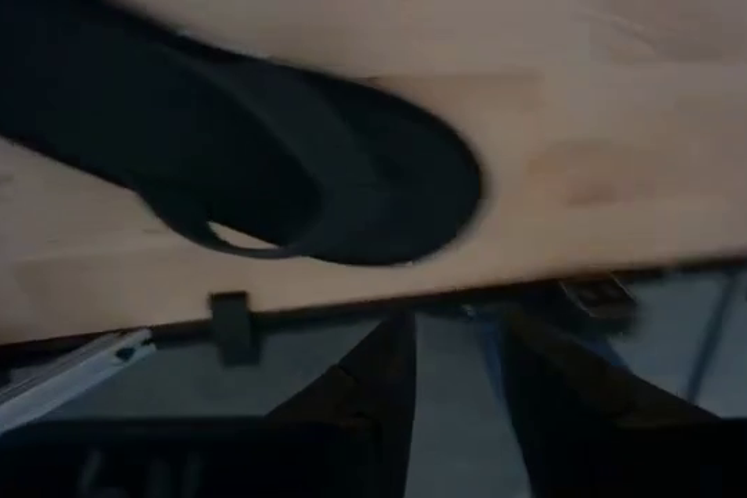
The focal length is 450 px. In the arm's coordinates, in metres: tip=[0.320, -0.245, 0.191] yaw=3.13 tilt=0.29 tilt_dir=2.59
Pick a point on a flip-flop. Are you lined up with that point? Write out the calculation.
Flip-flop: at (288, 165)
Where the gripper would land: (366, 163)
Gap right in the image ≈ -0.040 m
Gap up in the image ≈ -0.001 m
Image right, in the arm's axes = (cos(yaw), sin(yaw)) = (cos(3.13), sin(3.13)) = (-1.000, 0.012)
Image up, in the arm's axes = (-sin(yaw), cos(yaw)) = (-0.012, -1.000)
Move = gap right × image right + gap up × image up = -0.040 × (-1.000, 0.012) + (-0.001) × (-0.012, -1.000) = (0.040, 0.001) m
New position = tip + move = (0.320, -0.245) + (0.040, 0.001) = (0.360, -0.244) m
Distance to move = √(0.040² + 0.001²) = 0.040 m
Lined up (within 0.02 m)? 0.040 ≥ 0.02, so no
